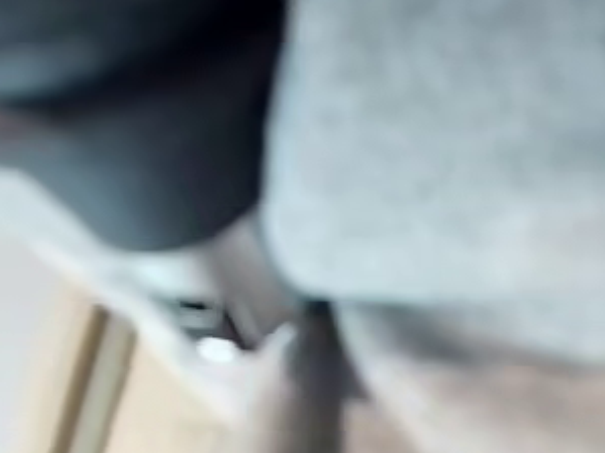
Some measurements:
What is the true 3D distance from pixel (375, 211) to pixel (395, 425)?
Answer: About 26 millimeters
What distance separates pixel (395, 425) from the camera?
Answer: About 75 millimeters
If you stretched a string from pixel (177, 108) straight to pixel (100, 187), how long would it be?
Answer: About 13 millimeters
